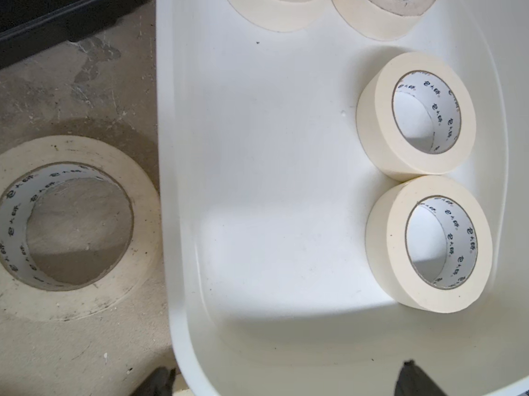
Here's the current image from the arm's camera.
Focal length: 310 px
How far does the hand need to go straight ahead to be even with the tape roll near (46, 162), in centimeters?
14 cm.
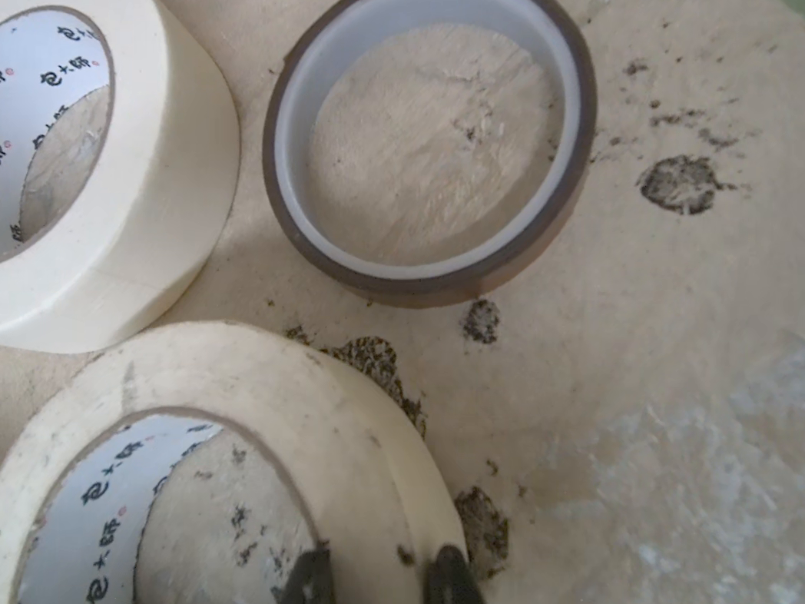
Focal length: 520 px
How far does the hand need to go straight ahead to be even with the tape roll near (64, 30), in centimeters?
13 cm.
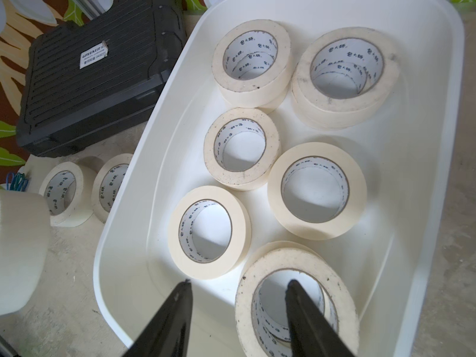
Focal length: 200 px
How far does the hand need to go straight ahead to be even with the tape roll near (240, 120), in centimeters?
25 cm.
